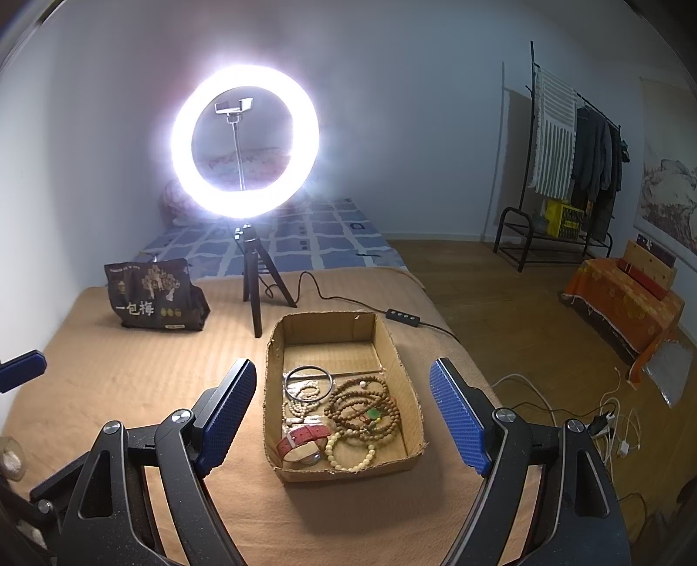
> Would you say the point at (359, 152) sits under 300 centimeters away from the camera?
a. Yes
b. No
a.
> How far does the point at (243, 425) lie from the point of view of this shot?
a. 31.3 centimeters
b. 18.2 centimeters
a.
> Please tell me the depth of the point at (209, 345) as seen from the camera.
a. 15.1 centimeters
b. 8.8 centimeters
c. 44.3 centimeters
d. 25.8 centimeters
c.
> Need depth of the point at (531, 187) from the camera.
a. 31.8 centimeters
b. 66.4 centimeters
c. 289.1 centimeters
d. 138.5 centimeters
d.
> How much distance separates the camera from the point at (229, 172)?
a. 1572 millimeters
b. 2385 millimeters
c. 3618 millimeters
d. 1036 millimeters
d.
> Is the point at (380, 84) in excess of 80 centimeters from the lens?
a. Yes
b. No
a.
